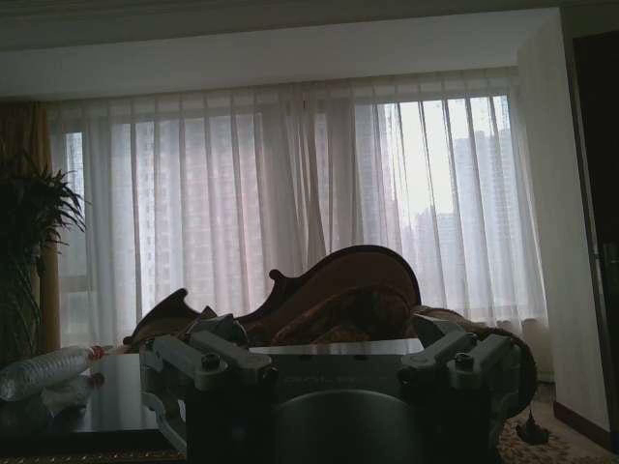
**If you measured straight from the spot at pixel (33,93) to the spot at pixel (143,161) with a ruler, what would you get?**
82.9 centimetres.

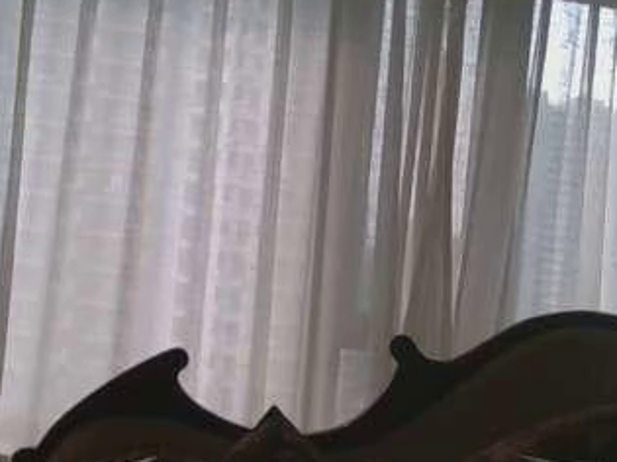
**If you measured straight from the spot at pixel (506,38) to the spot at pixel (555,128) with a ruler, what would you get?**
34.2 centimetres.

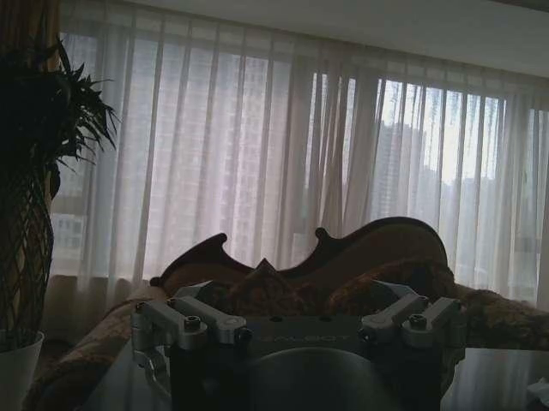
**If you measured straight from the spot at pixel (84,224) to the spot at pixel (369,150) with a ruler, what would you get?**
208.7 centimetres.

